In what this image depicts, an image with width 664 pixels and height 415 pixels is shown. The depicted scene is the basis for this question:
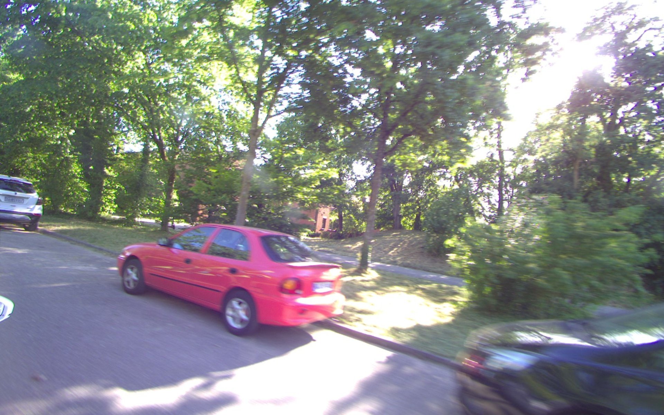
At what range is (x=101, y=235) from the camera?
38.2ft

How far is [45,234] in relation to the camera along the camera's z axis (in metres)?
11.3

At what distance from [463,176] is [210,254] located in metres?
20.8

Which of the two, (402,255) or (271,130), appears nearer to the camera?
(271,130)

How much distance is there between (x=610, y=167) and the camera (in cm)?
1498

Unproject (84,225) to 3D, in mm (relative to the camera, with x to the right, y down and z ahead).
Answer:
(-10696, 346, 14672)

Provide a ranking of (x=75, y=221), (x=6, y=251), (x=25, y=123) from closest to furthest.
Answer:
(x=6, y=251), (x=25, y=123), (x=75, y=221)

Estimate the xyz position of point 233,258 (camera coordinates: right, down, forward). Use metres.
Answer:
(-1.48, 0.60, 5.07)

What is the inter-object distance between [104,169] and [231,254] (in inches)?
619

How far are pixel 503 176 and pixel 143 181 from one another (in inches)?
894

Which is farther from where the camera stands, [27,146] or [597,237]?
[27,146]

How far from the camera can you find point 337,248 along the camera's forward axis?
74.1 feet

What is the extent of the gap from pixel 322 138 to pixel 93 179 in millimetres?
11421

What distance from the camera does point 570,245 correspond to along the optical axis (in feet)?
20.2

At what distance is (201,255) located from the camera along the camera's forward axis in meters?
5.00

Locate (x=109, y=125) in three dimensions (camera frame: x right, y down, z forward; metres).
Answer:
(-8.37, -3.28, 12.72)

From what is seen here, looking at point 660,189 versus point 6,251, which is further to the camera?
point 660,189

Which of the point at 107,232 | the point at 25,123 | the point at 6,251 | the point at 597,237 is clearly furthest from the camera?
the point at 25,123

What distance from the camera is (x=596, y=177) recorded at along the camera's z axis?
52.2 feet

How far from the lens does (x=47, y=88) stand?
10851 mm

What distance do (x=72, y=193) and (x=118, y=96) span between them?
6.94 meters

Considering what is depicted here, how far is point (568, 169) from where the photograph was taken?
16146 millimetres

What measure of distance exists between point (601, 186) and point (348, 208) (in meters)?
16.3
